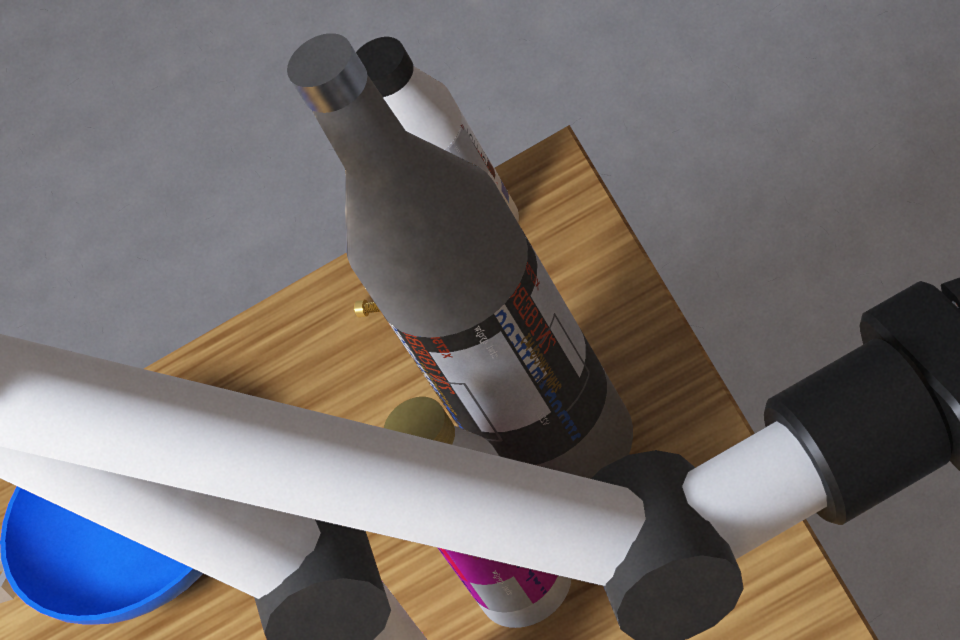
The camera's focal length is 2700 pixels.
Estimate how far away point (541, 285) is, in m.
1.257
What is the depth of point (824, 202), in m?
2.458
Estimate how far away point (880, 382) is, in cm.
111.8
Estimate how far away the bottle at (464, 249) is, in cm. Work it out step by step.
Actual size ≈ 7.4 cm
Edges: (377, 304), (514, 218)
Apparent size = √((514 - 377)² + (304 - 218)²) = 162 px
Distance from the camera = focal length · actual size / apparent size = 2700 · 7.4 / 162 = 123.3 cm
